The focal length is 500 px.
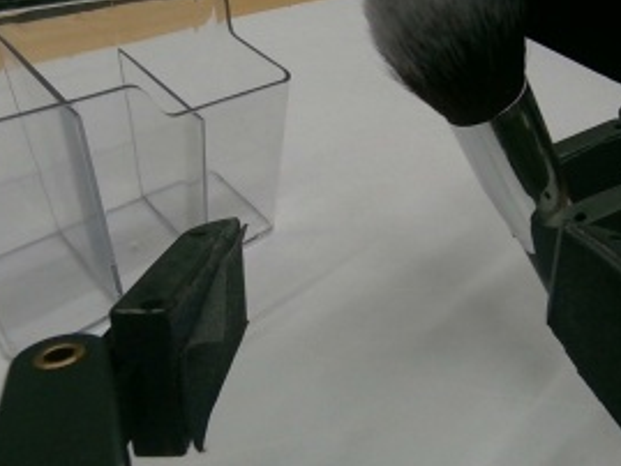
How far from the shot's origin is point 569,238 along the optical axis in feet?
0.273

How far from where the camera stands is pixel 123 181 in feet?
0.569

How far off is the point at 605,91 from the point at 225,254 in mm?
465

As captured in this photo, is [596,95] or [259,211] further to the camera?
[596,95]

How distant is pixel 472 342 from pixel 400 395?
47 mm

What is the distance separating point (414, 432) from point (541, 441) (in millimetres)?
54

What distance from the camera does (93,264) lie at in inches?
7.43

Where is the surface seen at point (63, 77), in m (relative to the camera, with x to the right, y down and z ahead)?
(-0.094, -0.059, 0.198)

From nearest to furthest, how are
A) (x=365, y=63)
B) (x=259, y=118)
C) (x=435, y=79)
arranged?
(x=435, y=79) → (x=259, y=118) → (x=365, y=63)

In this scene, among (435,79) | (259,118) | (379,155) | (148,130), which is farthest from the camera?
(379,155)

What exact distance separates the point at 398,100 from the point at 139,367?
1.106ft

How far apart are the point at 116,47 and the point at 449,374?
0.194 metres

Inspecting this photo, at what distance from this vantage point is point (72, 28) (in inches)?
7.55

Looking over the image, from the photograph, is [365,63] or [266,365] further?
[365,63]

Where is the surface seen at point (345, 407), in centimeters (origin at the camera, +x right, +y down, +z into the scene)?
(1.4, 6.9, 19.9)

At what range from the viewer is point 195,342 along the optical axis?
0.075 m

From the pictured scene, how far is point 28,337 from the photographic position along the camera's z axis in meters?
0.192

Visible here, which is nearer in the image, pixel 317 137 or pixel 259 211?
pixel 259 211

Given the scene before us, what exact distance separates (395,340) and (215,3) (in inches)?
6.53

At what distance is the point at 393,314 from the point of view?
234mm

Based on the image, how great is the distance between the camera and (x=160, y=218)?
0.197m

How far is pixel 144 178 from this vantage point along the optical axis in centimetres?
17.9

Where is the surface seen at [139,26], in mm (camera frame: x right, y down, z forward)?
(-69, -84, 208)
